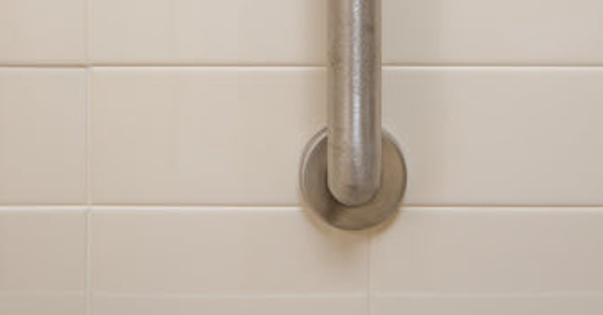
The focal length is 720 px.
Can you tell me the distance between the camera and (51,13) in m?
0.59

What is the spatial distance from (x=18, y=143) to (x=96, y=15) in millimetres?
120

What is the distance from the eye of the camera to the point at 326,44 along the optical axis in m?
0.56

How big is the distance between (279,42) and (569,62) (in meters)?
0.23

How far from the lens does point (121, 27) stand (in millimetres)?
586

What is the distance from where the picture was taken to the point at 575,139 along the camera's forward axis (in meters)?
0.57

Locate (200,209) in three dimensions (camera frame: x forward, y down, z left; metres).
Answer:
(0.58, 0.04, 0.08)

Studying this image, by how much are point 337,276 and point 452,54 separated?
0.20 m

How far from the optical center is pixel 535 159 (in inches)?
22.7

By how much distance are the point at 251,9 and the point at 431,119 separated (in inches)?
6.7

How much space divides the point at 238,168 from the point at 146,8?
0.15 m

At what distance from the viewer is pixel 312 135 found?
581 mm

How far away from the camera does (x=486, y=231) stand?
0.58 meters

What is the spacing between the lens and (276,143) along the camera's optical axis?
0.58 m

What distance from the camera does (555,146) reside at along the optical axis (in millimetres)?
575

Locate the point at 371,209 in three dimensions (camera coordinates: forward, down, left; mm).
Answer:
(569, 41, -56)

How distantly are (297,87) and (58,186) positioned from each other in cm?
21

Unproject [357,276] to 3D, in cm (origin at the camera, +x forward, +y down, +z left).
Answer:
(58, 10, -5)
